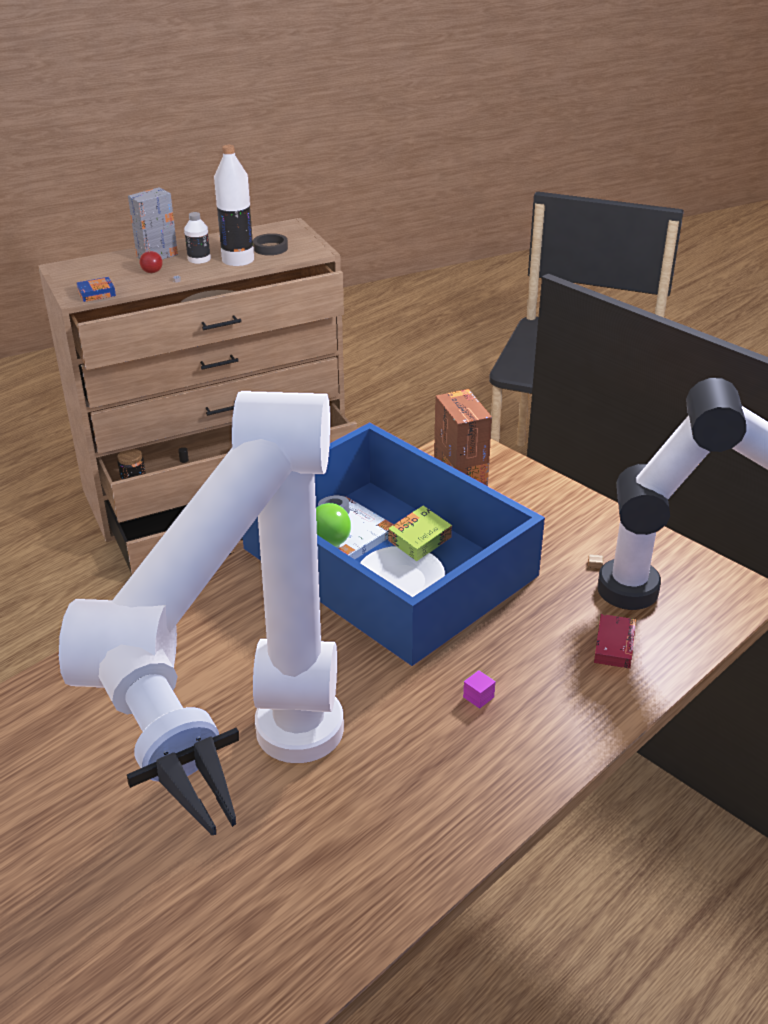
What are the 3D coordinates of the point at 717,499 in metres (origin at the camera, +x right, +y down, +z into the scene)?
(0.638, -0.024, 2.157)

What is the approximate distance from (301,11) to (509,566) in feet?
9.63

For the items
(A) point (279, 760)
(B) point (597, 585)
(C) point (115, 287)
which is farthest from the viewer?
(C) point (115, 287)

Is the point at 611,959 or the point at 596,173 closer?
the point at 611,959

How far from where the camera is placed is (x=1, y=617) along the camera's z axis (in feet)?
9.99

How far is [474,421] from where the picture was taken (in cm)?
192.9

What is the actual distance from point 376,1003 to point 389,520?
0.94 meters

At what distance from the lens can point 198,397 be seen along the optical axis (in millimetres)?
3161

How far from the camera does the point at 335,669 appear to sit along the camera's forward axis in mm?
1542

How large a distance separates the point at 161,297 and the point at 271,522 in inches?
79.71

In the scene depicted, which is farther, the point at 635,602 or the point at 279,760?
the point at 635,602

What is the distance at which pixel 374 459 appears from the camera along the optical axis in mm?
2028

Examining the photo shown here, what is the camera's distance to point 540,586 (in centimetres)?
183.5

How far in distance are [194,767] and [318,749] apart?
414 mm

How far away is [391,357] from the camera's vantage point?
419.8cm

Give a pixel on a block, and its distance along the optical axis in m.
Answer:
(479, 689), 1.604 m

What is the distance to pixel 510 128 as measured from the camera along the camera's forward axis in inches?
181.61

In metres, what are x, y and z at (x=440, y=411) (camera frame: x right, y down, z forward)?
(0.100, -0.177, 1.988)
